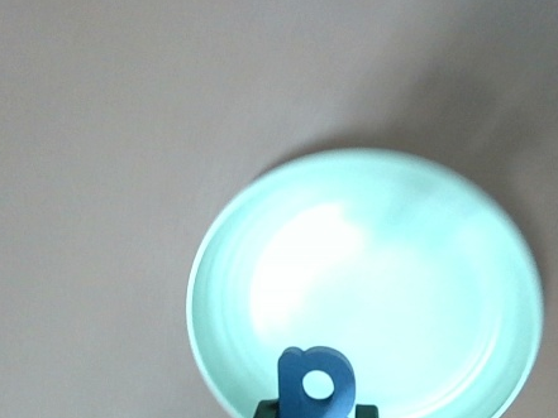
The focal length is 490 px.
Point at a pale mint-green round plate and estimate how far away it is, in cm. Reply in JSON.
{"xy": [367, 254], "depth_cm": 28.3}
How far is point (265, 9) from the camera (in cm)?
24.6
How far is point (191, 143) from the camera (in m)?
0.273
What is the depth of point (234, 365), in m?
0.308
